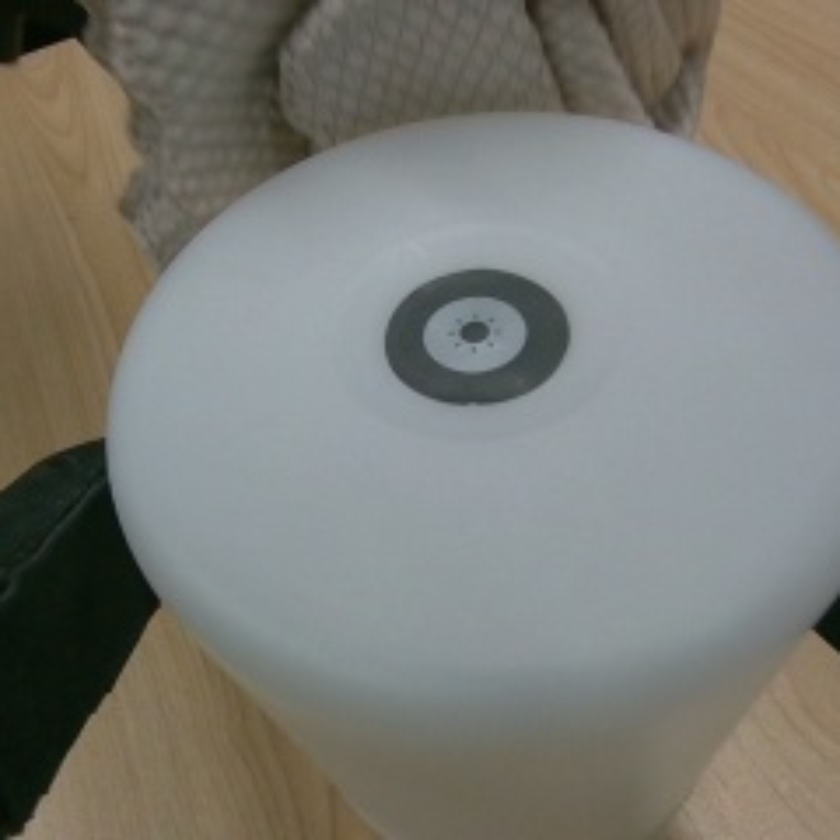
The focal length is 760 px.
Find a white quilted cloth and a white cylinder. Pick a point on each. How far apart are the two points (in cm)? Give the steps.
White quilted cloth: at (260, 78), depth ≈ 11.0 cm
White cylinder: at (502, 530), depth ≈ 5.5 cm
Difference across the image ≈ 6.4 cm
Depth difference = 11.0 - 5.5 = 5.5 cm
Distance = √(difference across the image² + depth difference²) = √(6.4² + 5.5²) = 8.4 cm
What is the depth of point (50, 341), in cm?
26.9
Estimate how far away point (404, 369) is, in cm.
6.5
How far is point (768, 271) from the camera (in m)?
0.068
